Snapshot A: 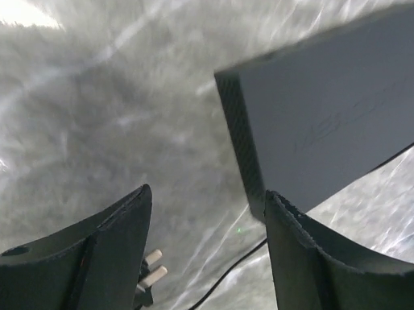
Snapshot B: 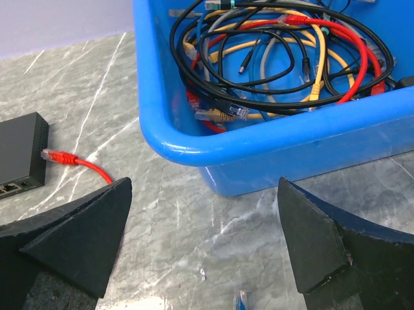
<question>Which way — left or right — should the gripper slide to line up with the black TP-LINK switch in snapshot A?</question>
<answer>right</answer>
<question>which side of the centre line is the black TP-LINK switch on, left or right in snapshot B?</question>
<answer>left</answer>
